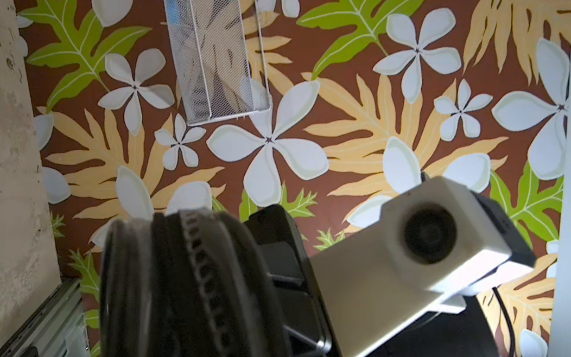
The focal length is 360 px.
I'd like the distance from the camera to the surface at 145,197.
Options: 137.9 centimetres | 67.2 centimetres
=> 67.2 centimetres
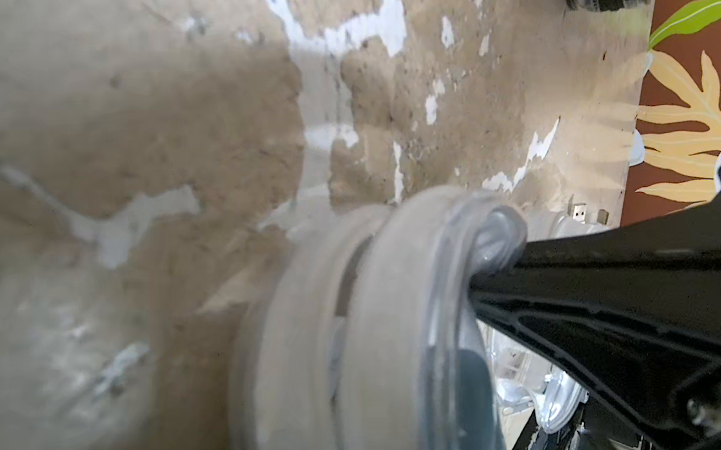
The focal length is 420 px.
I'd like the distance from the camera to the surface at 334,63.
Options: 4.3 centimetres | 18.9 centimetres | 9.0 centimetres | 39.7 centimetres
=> 9.0 centimetres
